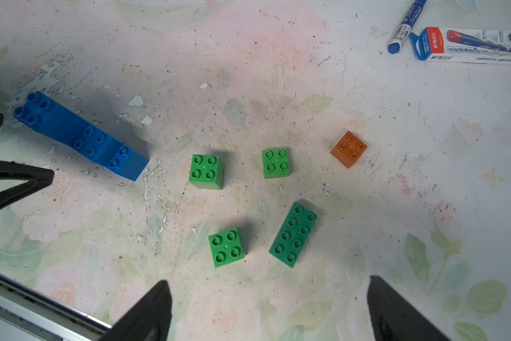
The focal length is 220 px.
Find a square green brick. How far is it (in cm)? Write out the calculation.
Location: (225, 242)
Edge pixels: (211, 251), (240, 243)
Size in pixels = √((240 - 211)² + (251 - 243)²) = 30 px
Actual size ≈ 3.2 cm
Depth = focal length · actual size / size in pixels = 220 · 3.2 / 30 = 23.5 cm
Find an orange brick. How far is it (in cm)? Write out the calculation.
Location: (348, 150)
Edge pixels: (339, 141), (358, 157)
Size in pixels = √((358 - 339)² + (157 - 141)²) = 25 px
Actual size ≈ 3.0 cm
Depth = focal length · actual size / size in pixels = 220 · 3.0 / 25 = 26.4 cm
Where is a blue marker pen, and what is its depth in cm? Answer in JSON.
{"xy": [416, 8], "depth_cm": 34.1}
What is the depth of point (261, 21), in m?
0.365
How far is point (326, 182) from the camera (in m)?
0.291
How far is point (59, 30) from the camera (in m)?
0.365
